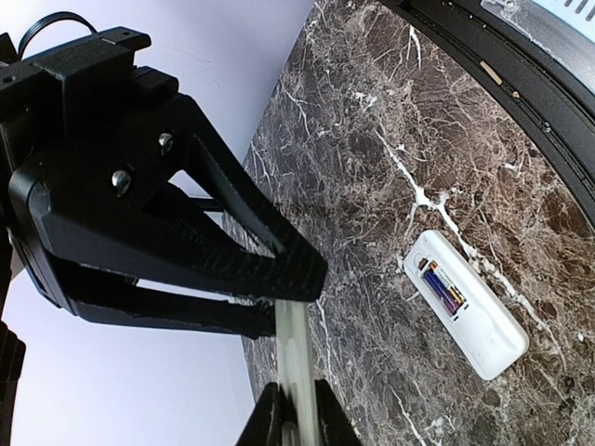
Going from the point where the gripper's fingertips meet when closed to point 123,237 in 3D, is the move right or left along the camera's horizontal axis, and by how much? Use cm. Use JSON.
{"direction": "left", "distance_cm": 4.1}

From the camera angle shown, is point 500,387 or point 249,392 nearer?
point 500,387

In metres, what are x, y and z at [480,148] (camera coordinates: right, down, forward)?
(0.153, -0.061, 0.220)

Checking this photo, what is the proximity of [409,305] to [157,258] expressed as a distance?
0.269 metres

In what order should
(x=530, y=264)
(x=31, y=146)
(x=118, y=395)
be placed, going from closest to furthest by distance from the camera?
(x=31, y=146) → (x=530, y=264) → (x=118, y=395)

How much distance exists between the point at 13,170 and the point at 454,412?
1.058ft

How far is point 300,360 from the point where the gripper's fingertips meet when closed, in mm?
18

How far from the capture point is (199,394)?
2.116ft

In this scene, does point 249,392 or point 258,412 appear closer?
point 258,412

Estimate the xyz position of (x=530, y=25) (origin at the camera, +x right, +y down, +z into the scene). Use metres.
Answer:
(0.183, -0.151, 0.160)

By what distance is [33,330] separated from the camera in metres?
0.557

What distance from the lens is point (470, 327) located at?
0.200 metres

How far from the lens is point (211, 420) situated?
24.27 inches

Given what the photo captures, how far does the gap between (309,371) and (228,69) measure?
673mm

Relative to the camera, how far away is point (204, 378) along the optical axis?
0.672 metres

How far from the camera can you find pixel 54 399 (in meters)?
0.494

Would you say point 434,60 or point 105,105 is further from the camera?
point 434,60

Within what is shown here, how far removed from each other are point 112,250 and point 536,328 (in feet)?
0.810

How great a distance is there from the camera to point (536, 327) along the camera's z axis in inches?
6.64

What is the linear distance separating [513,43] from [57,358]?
918 mm

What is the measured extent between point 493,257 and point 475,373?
9.6 cm

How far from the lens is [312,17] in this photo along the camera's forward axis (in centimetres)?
47.2

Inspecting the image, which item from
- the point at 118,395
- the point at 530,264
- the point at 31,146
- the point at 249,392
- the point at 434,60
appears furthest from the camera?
the point at 249,392

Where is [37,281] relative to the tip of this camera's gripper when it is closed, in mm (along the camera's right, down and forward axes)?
(-102, -32, 5)

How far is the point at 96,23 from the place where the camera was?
45.2cm

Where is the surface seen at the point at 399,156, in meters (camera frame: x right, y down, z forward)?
(0.111, -0.068, 0.305)

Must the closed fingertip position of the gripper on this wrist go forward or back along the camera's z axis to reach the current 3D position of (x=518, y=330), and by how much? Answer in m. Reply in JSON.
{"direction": "forward", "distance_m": 0.080}
